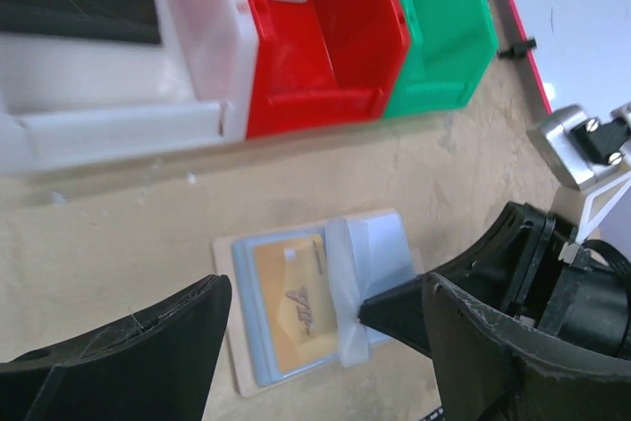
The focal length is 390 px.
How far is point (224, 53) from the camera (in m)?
0.207
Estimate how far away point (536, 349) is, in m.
0.076
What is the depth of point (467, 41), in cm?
35.4
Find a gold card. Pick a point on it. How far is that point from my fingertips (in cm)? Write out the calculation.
Where the fingertips would meet: pixel (324, 283), depth ≈ 14.8 cm
Gold card: pixel (290, 259), depth ≈ 27.8 cm
Ahead = object depth − fingertip depth = 27.8 − 14.8 = 13.0 cm
Right of the fingertips ≈ -3.2 cm
Down from the fingertips ≈ 0.5 cm
Total distance = √(ahead² + right² + down²) = √(13.0² + (-3.2)² + 0.5²) = 13.4 cm
